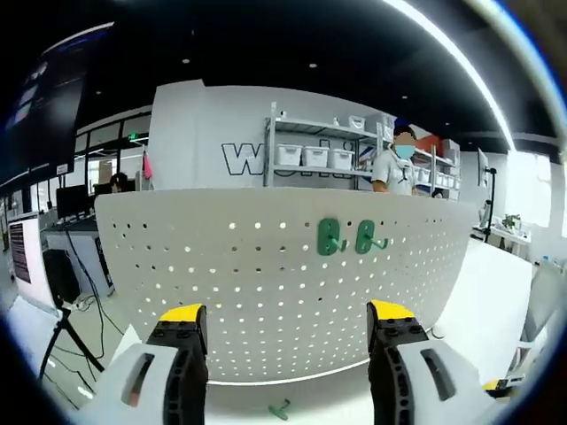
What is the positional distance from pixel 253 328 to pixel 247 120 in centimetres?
268.9

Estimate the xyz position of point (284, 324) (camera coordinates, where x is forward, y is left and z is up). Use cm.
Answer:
(22.8, 0.0, -14.6)

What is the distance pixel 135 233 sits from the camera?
16.6 cm

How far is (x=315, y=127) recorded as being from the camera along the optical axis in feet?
7.20

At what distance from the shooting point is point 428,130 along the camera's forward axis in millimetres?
2996

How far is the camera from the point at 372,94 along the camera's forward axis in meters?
2.32

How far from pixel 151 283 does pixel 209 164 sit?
250.1cm

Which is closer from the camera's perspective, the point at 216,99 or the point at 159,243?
the point at 159,243

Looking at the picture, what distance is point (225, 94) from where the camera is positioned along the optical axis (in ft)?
7.17

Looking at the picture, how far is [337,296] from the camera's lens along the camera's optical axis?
0.23m

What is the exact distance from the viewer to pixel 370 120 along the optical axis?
2360mm

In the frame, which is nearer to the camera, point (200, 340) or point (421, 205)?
point (200, 340)

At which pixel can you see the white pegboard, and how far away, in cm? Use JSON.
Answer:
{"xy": [266, 292], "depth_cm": 21.0}

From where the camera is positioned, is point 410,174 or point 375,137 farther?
point 375,137

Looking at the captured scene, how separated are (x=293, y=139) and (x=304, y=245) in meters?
2.69

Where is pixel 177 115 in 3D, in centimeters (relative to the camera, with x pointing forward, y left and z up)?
(203.4, 151.0, 144.5)

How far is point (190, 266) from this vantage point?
187mm

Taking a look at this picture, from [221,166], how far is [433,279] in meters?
2.60
